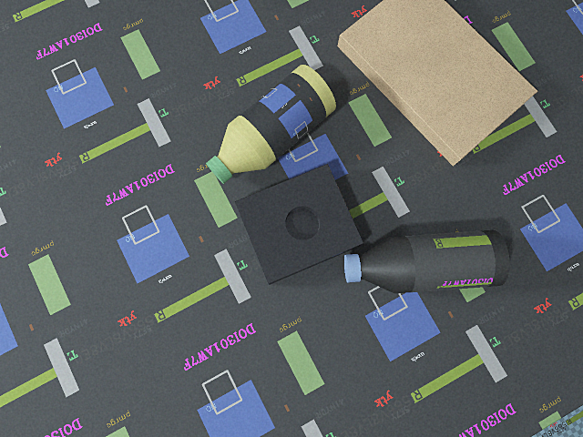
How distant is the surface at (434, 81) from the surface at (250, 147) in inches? 9.2
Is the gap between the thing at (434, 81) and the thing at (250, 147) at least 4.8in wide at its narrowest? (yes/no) No.
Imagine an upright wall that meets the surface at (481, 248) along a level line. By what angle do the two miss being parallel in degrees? 72
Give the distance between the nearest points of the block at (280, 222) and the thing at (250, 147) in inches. 0.9
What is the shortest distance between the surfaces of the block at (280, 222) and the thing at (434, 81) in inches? 4.7
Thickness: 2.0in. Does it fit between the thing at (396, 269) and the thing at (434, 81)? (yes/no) Yes.
